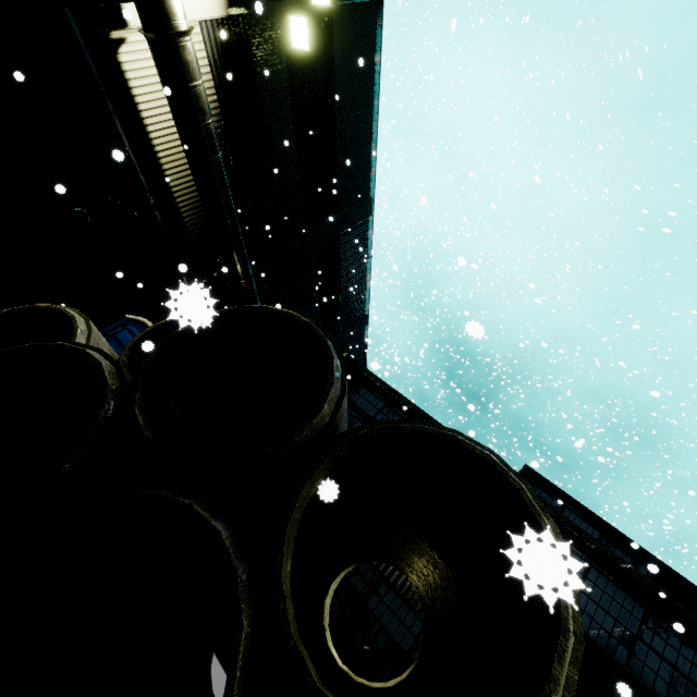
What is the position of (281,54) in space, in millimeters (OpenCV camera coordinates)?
(-2102, -9211, 10938)

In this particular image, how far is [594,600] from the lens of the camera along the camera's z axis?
8.06 m

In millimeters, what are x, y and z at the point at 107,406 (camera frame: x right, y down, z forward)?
(-2108, 509, 3045)

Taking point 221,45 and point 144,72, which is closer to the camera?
point 144,72

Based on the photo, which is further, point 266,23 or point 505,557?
point 266,23

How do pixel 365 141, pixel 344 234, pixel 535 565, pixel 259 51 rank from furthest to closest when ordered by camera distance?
1. pixel 344 234
2. pixel 365 141
3. pixel 259 51
4. pixel 535 565

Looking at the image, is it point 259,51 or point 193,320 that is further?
point 259,51

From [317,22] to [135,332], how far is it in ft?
37.4

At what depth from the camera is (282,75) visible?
1130cm

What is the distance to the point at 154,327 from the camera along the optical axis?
587cm

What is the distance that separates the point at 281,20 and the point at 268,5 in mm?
690

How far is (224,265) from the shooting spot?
40.2ft

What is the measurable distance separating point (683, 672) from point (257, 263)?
54.0 feet

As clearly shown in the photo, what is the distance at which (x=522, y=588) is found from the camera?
2.66 meters

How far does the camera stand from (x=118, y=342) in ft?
26.8

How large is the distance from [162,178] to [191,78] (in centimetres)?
303

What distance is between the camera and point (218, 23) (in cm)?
936

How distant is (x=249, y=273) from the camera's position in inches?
503

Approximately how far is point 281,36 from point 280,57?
1.62ft

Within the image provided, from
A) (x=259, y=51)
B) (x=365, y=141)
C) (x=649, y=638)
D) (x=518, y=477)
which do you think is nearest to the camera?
(x=518, y=477)

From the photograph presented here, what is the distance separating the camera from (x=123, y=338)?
8.23 metres

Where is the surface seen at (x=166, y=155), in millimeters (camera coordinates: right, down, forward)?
(-5292, -5608, 10109)

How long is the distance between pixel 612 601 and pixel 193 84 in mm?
15691
